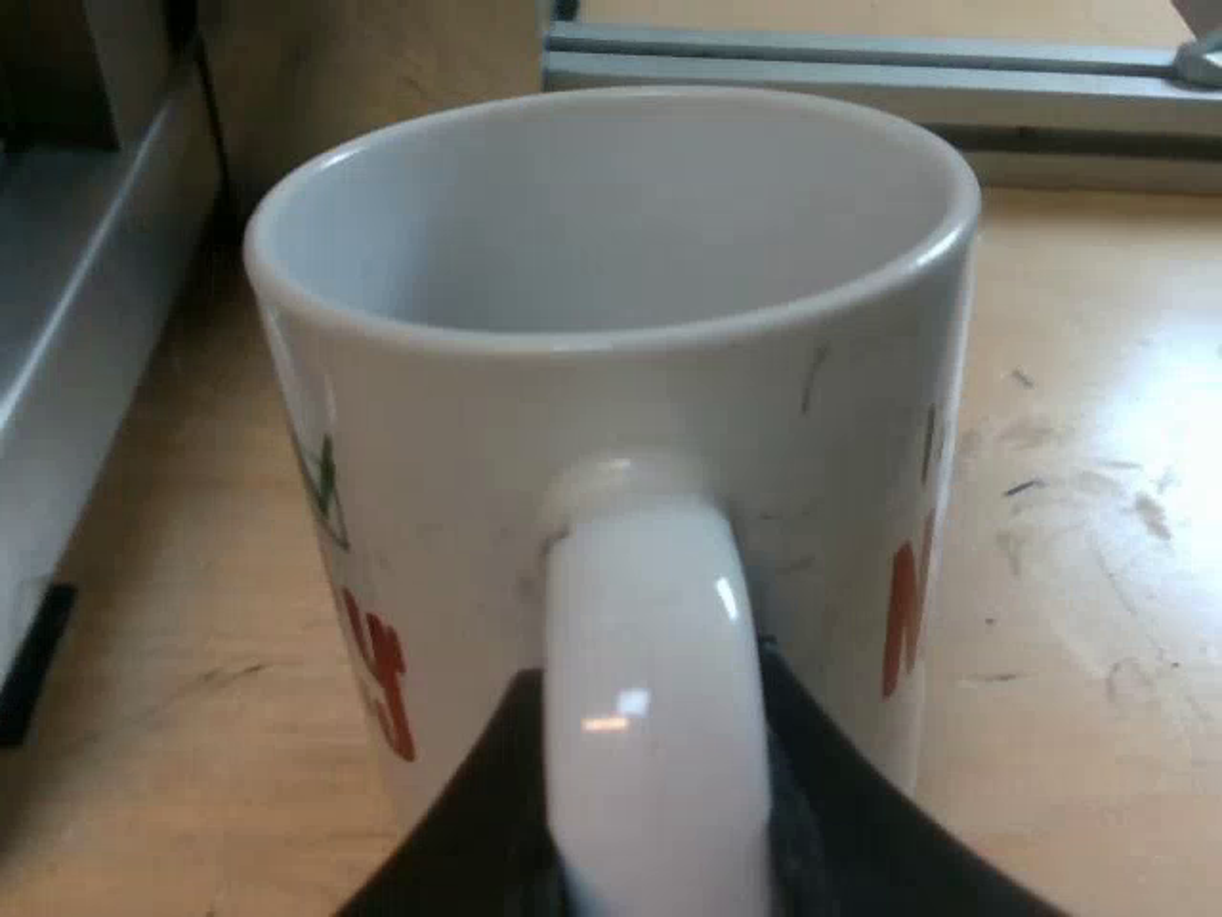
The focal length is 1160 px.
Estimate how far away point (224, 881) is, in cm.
18.8
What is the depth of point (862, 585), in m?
0.133
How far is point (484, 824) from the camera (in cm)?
7.6
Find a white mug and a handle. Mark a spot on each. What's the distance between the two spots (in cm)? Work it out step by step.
White mug: at (617, 348), depth ≈ 10.2 cm
Handle: at (659, 801), depth ≈ 8.0 cm
Difference in the image plane ≈ 3.4 cm
Depth difference = 10.2 − 8.0 = 2.2 cm
Distance = √(difference in the image plane² + depth difference²) = √(3.4² + 2.2²) = 4.0 cm
